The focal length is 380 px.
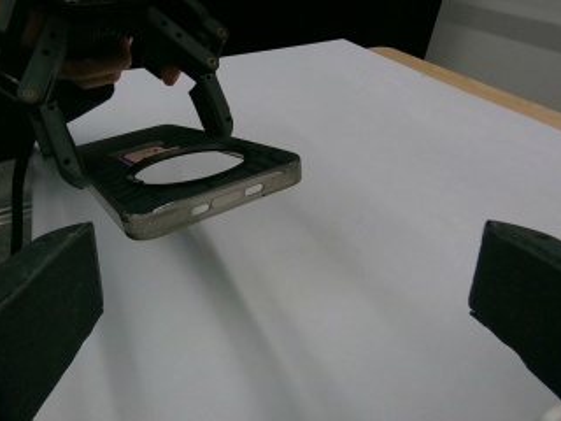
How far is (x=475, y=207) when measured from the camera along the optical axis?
307 millimetres

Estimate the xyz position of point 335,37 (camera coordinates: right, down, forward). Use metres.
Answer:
(0.189, -0.602, 1.341)

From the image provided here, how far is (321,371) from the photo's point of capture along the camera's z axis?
0.636 ft

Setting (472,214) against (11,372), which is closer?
(11,372)

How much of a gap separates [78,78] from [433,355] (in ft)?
0.879

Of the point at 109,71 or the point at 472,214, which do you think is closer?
the point at 109,71

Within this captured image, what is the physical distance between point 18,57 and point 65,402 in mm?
168

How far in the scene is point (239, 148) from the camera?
0.626 feet

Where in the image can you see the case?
(184, 179)

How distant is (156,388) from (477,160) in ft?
1.087

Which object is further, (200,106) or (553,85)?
(553,85)

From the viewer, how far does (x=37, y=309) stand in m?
0.063

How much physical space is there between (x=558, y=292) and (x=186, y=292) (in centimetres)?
19.2

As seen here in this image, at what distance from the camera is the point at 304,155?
365mm

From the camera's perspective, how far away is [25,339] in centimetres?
5.9

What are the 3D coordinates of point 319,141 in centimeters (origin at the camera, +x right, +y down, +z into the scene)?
(3.9, -6.9, 38.7)

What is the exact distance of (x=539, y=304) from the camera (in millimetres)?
79

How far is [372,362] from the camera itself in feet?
0.655
